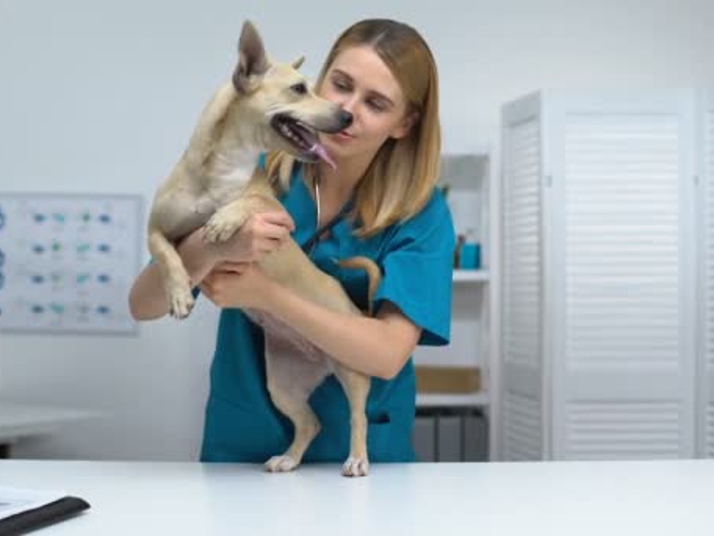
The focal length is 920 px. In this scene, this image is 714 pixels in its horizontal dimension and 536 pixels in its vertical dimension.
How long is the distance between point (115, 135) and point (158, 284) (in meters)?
2.09

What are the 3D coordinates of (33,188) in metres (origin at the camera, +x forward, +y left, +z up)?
(3.49, 1.23, 0.30)

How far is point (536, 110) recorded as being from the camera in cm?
304

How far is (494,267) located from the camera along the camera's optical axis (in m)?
3.35

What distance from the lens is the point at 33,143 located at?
348 centimetres

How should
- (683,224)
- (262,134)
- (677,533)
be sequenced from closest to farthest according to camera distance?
(677,533) → (262,134) → (683,224)

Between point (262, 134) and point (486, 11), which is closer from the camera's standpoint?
point (262, 134)

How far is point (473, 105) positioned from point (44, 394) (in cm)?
196

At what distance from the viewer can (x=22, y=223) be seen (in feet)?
11.4

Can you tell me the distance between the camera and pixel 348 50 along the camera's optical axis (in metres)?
1.58

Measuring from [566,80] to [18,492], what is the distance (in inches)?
106

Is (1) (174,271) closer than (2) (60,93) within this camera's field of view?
Yes

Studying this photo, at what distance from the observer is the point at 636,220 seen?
9.84 feet

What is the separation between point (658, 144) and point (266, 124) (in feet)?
6.34

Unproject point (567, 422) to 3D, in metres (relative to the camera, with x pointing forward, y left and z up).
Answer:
(3.01, -0.68, -0.50)

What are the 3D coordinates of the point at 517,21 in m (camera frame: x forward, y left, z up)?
(3.46, -0.60, 0.92)

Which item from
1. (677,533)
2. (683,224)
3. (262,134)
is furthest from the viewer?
(683,224)

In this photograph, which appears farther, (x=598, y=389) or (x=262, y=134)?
(x=598, y=389)

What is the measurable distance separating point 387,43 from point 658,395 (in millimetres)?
1904

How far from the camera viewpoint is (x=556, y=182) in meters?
3.00

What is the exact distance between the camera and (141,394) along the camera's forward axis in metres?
3.48

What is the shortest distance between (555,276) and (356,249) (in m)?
1.48

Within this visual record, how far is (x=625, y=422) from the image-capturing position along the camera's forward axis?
3.04 metres
